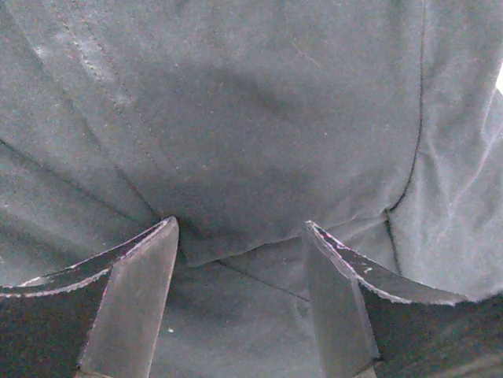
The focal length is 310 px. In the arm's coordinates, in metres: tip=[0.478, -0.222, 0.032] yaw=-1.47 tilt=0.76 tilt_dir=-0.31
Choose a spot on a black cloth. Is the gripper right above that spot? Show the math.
Black cloth: pixel (247, 120)
Where the gripper would land: (232, 222)
Offset right in the picture ≈ 0.006 m
Offset up in the picture ≈ 0.051 m
Picture right, in the arm's axes = (cos(yaw), sin(yaw)) = (cos(-1.47), sin(-1.47)) = (0.101, -0.995)
Picture up, in the arm's axes = (-sin(yaw), cos(yaw)) = (0.995, 0.101)
Move = offset right × picture right + offset up × picture up = 0.006 × (0.101, -0.995) + 0.051 × (0.995, 0.101) = (0.051, -0.001) m
Target = tip + move = (0.478, -0.222) + (0.051, -0.001) = (0.529, -0.223) m
Length of the move = √(0.051² + (-0.001)²) = 0.051 m
Lined up (within 0.02 m)? 0.051 ≥ 0.02, so no
